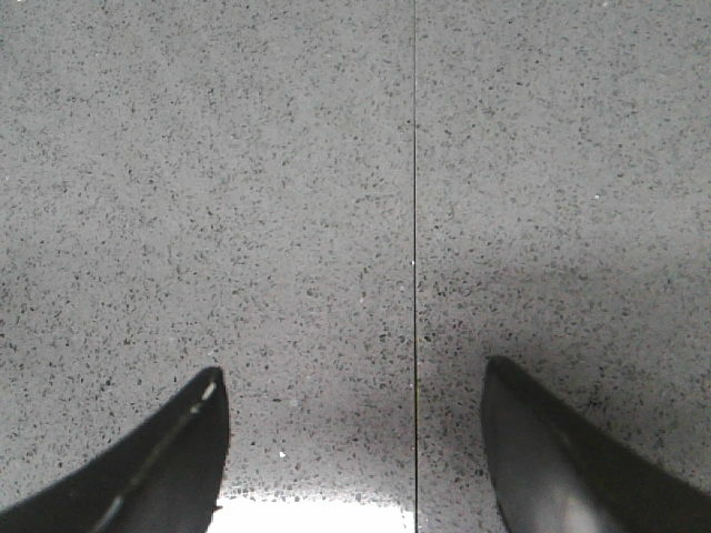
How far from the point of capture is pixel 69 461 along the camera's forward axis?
0.291m

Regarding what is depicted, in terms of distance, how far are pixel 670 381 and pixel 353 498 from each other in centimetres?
16.0

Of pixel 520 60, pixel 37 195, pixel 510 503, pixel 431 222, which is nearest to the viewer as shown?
pixel 510 503

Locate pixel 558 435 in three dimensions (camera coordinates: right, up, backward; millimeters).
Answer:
(31, -27, -82)

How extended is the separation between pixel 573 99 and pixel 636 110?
33mm

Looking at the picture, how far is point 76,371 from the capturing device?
305mm

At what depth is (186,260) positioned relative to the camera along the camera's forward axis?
0.315 m

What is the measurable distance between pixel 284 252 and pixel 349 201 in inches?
1.84

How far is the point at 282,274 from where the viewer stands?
304mm

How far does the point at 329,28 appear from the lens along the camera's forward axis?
34.9 centimetres

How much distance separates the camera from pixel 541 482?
8.5 centimetres

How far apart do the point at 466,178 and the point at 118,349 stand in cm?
21.5

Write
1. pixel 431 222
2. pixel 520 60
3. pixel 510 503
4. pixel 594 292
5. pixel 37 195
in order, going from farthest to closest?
pixel 37 195 > pixel 520 60 > pixel 431 222 > pixel 594 292 > pixel 510 503

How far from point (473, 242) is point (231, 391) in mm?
151

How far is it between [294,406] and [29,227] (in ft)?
0.659

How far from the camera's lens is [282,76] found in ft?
1.128

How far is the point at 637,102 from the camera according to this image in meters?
0.304

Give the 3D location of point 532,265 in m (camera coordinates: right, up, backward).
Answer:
(0.094, -0.006, -0.285)

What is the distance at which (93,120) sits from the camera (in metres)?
0.355

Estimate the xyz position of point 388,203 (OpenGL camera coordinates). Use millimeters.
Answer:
(20, 28, -307)

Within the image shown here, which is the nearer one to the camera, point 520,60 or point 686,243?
point 686,243

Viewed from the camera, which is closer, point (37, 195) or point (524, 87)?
point (524, 87)

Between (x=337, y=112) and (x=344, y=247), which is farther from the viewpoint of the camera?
(x=337, y=112)
